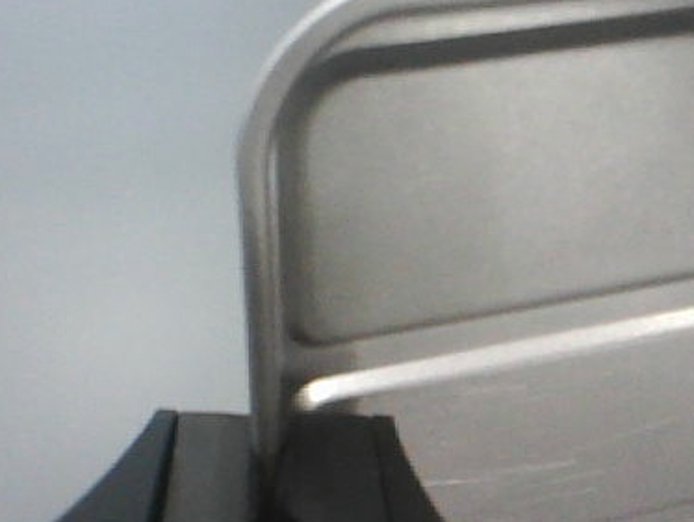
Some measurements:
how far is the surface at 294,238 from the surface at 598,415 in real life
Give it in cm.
~7.4 centimetres
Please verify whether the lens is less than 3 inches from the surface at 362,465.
no
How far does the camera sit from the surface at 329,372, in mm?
~140 millimetres
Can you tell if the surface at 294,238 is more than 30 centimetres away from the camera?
no
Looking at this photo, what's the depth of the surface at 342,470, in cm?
~10.2 centimetres
